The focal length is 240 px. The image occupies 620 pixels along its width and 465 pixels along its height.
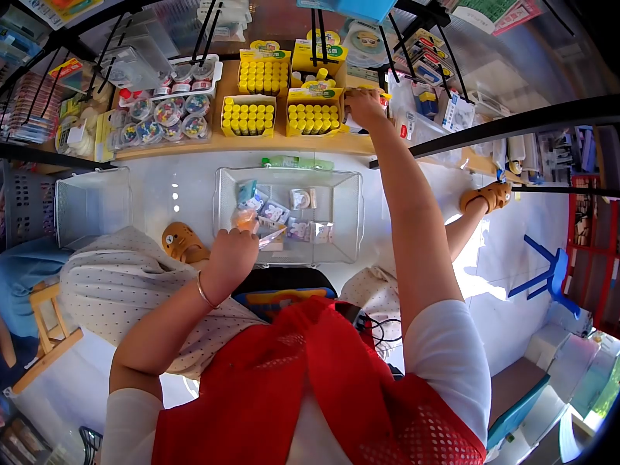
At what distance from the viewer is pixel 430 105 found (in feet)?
2.107

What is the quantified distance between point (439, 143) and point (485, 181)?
695 mm

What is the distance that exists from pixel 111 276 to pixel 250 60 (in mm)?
554

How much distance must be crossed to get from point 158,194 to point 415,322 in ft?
2.373

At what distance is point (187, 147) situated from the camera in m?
0.549

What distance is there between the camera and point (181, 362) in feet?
1.070

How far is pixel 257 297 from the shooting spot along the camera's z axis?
1.627 feet

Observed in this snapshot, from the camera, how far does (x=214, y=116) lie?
54.8 cm

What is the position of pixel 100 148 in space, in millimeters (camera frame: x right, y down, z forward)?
(-608, -252, 463)

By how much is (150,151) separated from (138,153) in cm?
3.7

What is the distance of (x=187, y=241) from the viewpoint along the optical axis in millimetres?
611

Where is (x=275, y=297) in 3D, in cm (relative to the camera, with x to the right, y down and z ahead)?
(-7.5, 14.3, 50.7)

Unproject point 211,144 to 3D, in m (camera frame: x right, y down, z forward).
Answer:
(-0.261, -0.241, 0.576)

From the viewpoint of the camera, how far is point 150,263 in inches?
14.62

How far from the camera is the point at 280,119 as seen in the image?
1.867 ft

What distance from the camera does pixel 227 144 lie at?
586 millimetres

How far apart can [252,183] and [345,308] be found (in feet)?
1.369
